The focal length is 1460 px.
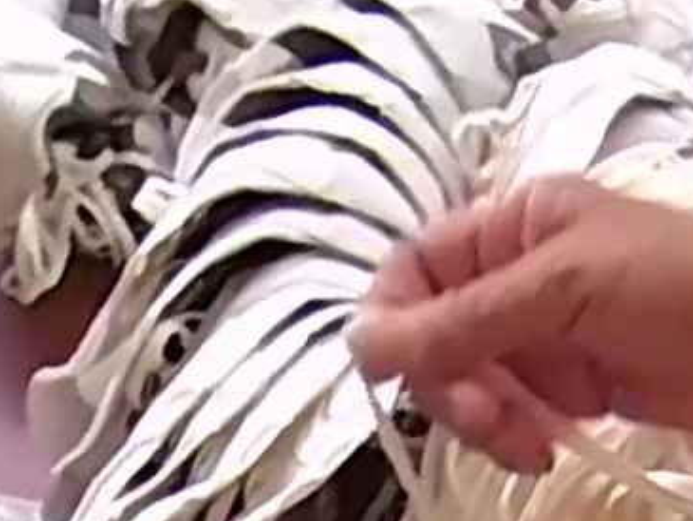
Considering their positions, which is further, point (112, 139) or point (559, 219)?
point (112, 139)

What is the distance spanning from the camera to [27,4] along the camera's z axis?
1.091 metres

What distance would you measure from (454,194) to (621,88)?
112mm

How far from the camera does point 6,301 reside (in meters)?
1.122

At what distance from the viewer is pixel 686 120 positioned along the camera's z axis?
82.2cm

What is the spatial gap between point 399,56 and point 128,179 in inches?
12.31

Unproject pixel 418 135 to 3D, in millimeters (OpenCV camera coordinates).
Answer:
(41, -70, 837)

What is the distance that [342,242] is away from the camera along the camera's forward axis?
2.508ft

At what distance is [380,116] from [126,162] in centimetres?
31.2

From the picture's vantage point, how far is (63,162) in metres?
1.033

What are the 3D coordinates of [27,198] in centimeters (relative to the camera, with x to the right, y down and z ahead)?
(-21.3, -4.0, 105.2)

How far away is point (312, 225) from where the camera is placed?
761 millimetres

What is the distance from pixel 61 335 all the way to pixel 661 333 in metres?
0.825

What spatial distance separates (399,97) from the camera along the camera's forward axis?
83.8 cm

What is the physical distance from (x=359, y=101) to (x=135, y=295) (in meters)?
0.163

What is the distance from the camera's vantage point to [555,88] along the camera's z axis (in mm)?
814

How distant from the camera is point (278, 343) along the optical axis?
2.328 feet

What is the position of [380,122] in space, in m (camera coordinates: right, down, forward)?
(0.020, -0.076, 0.826)

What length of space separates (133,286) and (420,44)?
0.219 m
